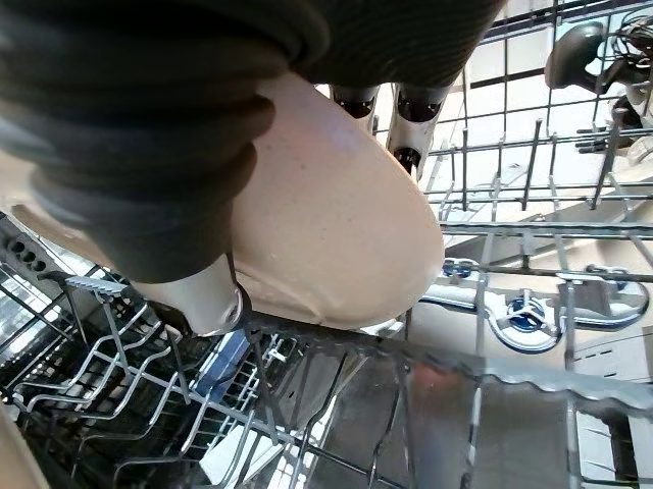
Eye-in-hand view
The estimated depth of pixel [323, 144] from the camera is 3.0 inches.
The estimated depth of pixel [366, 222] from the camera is 3.6 inches.
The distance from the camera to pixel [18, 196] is 2.7 inches.
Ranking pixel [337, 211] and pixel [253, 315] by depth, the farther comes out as pixel [253, 315].
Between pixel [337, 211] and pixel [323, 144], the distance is 0.7 inches.
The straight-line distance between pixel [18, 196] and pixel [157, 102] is 1.8 inches.
